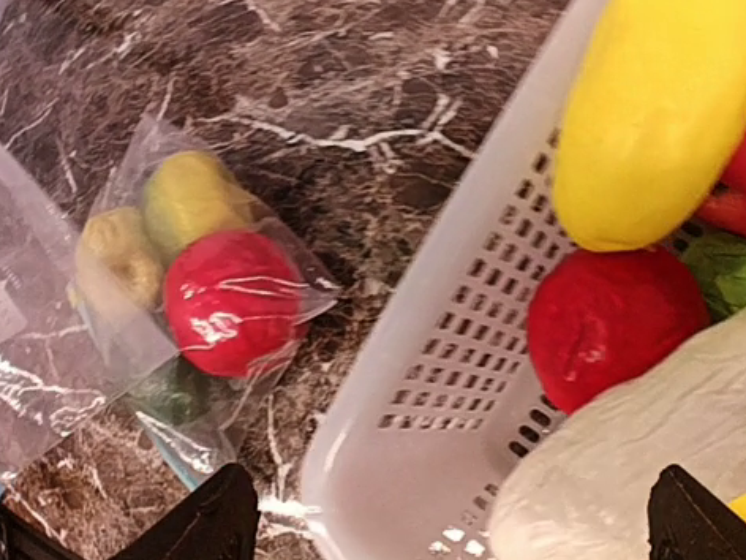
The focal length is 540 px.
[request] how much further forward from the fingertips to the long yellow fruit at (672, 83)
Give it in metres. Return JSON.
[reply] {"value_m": 0.075}
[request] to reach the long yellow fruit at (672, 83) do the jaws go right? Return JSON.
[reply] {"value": true}
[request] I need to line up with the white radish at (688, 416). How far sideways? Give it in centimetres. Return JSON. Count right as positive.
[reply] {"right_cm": 6.4}
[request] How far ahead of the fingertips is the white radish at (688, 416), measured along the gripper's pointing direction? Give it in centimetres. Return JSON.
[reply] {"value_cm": 3.5}
